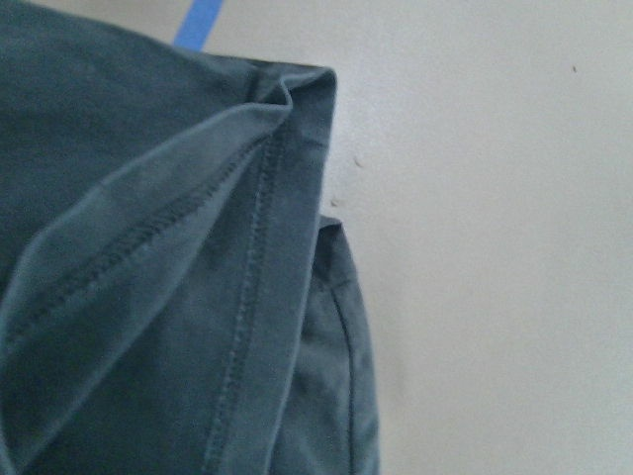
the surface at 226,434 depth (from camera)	14.4 centimetres
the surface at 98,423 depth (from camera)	13.1 centimetres
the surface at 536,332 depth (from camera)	22.0 centimetres
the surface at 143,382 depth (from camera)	13.7 centimetres
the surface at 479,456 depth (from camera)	19.5 centimetres
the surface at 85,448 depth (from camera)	12.9 centimetres
